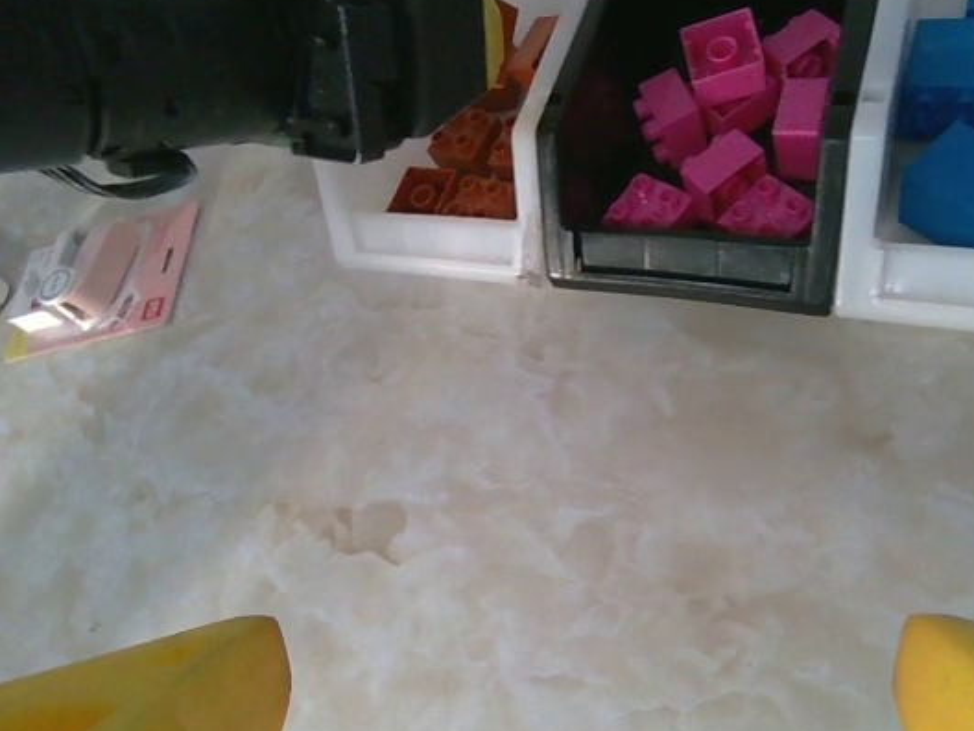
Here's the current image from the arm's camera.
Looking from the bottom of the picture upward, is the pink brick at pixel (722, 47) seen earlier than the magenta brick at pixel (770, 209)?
no
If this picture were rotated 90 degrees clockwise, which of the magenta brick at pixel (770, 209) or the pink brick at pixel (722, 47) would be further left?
the magenta brick
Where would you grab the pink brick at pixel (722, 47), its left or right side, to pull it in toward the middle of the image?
left
